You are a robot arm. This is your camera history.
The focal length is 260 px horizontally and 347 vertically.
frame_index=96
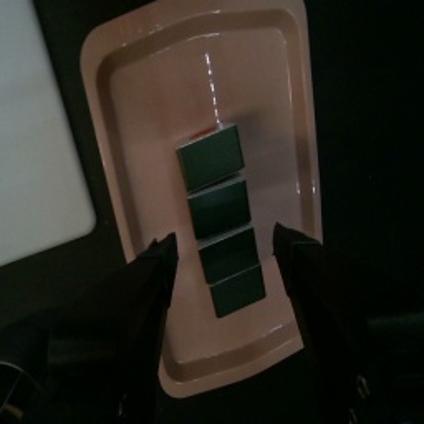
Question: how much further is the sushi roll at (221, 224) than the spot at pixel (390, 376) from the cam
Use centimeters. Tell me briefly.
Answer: 9.0 cm, approximately.

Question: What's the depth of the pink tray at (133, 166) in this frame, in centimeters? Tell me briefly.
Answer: 18.1 cm, roughly.

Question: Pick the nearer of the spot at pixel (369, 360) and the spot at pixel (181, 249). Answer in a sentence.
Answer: It's the spot at pixel (369, 360).

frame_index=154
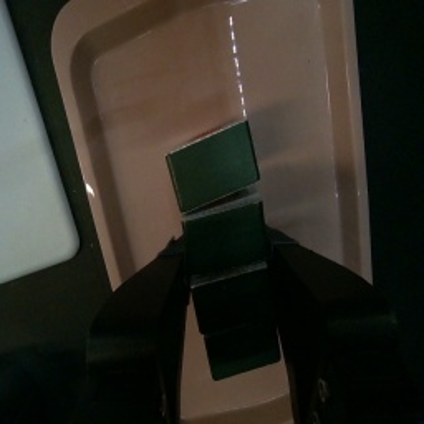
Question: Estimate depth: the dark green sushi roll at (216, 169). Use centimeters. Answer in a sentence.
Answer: Its depth is about 10.4 cm.

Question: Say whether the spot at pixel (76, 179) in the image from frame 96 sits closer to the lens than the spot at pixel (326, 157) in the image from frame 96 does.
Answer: Yes.

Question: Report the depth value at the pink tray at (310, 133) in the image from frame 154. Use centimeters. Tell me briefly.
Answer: Estimated at 14.6 cm.

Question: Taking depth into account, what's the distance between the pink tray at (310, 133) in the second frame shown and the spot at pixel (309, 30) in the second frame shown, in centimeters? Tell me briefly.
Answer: 4.0 cm

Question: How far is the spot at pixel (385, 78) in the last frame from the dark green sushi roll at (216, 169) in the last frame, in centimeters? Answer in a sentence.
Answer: That's roughly 11.2 cm.

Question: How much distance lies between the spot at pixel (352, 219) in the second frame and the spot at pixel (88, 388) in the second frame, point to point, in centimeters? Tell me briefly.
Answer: Best guess: 14.7 cm.

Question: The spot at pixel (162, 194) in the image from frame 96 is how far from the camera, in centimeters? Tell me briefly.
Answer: Somewhere near 18.8 cm.

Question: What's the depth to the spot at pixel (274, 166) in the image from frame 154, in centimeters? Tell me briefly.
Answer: 14.9 cm, roughly.

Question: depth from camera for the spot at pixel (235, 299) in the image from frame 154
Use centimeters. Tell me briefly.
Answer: Roughly 10.4 cm from the viewpoint.

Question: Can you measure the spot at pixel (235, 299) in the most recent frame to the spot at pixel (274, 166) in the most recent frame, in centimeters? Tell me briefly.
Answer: ~6.9 cm

